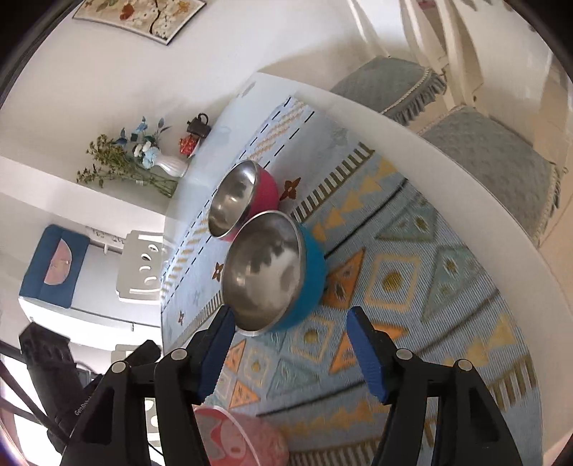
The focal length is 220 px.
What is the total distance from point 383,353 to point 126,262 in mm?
961

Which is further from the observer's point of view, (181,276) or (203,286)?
(181,276)

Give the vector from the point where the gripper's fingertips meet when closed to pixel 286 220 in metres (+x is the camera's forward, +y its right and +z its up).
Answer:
(0.072, -0.004, 0.066)

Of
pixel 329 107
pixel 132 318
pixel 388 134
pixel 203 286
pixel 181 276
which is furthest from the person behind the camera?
pixel 132 318

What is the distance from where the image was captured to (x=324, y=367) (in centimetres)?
19.7

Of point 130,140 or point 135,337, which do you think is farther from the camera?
point 135,337

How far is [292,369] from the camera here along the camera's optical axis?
0.22m

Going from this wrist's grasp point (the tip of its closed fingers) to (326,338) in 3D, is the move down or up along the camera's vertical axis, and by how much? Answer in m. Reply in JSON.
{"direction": "down", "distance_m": 0.048}

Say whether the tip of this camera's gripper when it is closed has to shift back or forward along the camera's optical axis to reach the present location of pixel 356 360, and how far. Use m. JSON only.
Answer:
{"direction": "forward", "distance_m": 0.048}

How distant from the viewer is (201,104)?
2.492ft

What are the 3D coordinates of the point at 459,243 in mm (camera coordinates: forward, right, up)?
(140, 137, 8)

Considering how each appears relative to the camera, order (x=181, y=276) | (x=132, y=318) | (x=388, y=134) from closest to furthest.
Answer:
(x=388, y=134) → (x=181, y=276) → (x=132, y=318)

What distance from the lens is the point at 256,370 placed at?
26.0 centimetres

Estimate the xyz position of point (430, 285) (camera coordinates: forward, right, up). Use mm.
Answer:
(151, 114, -26)

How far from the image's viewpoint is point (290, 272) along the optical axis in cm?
22.4

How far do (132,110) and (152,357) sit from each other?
40.49 inches

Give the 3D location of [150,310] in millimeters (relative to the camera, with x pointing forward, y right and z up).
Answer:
(1119, -845, -351)

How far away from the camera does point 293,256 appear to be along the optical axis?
0.22 meters

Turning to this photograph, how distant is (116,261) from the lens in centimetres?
109.9

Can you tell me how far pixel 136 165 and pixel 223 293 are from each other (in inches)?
38.21

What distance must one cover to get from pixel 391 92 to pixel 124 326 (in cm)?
167.2

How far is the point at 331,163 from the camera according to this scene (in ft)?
0.87

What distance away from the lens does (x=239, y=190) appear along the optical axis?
31.8 centimetres

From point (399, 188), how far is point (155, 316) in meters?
1.39

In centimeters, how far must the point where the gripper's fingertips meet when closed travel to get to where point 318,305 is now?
10.1
